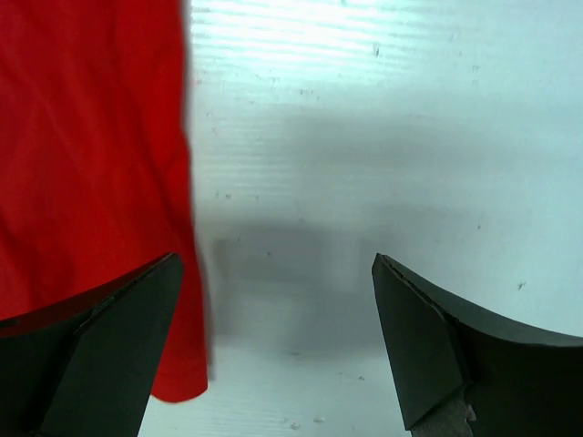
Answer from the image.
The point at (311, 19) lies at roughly 14.2 cm from the camera.
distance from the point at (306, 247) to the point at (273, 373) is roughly 8.3 cm
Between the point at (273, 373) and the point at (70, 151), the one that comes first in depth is the point at (70, 151).
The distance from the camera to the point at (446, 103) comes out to 15.0 cm.
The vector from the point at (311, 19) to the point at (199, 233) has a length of 10.9 cm.
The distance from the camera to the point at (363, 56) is 14.6 cm.
